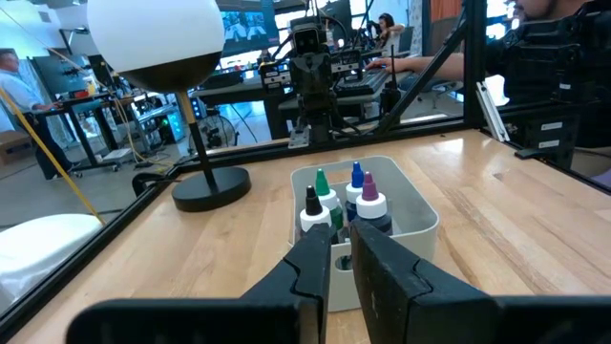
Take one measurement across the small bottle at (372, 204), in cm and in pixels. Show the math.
Physical span ≈ 2.6 cm
Edge pixels: (357, 204), (386, 204)
Apparent span = 386 − 357 = 29 px
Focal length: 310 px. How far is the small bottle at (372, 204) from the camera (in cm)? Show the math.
Distance = focal length × physical span ÷ apparent span = 310 × 2.6 ÷ 29 = 27.8 cm
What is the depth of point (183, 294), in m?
0.367
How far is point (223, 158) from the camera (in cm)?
78.9
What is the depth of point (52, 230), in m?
1.146
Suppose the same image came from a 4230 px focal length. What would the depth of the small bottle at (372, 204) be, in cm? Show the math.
Distance = focal length × physical span ÷ apparent span = 4230 × 2.6 ÷ 29 = 379.2 cm
